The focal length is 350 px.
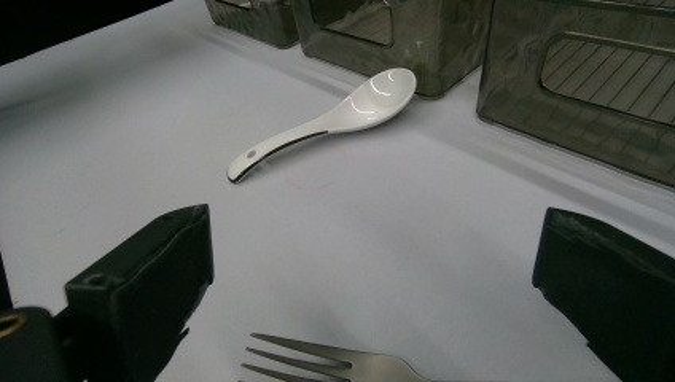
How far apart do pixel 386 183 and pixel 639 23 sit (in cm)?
12.5

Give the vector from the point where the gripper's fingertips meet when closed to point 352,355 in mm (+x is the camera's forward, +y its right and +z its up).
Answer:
(23, -3, -58)

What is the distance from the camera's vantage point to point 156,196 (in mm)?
222

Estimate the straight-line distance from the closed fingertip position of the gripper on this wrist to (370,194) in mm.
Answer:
80

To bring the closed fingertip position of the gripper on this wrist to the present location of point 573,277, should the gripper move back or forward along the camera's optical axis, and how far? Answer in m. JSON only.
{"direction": "back", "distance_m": 0.035}

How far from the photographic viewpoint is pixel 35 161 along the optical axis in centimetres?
27.7

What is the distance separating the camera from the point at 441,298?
146 millimetres

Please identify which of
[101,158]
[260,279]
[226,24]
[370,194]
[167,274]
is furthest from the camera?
[226,24]

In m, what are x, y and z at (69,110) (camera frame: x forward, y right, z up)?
(0.329, -0.257, 0.077)

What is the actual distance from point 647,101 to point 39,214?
391 mm

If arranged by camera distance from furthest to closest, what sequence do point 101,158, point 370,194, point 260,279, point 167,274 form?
point 101,158 > point 370,194 > point 260,279 > point 167,274

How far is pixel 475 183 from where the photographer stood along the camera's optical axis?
0.18 metres

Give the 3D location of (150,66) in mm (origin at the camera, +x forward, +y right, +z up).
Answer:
(369, -200, 134)

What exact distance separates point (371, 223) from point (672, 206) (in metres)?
0.14

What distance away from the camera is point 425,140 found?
214 millimetres

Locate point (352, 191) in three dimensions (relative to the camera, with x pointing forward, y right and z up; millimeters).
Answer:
(196, 9, -1)

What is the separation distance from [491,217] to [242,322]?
0.13 metres

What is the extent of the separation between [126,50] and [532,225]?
1.538ft

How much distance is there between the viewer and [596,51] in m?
0.24

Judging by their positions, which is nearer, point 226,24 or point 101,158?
point 101,158

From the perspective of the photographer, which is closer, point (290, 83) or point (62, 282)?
point (62, 282)

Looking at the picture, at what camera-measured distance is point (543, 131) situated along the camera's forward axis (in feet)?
0.63

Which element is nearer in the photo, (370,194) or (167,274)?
(167,274)

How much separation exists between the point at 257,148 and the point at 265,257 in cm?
7.7

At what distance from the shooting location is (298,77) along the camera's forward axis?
29.5 cm

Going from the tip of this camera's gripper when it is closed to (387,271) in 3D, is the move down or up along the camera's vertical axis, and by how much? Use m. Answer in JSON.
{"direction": "down", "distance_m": 0.030}

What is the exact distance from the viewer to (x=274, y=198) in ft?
0.67
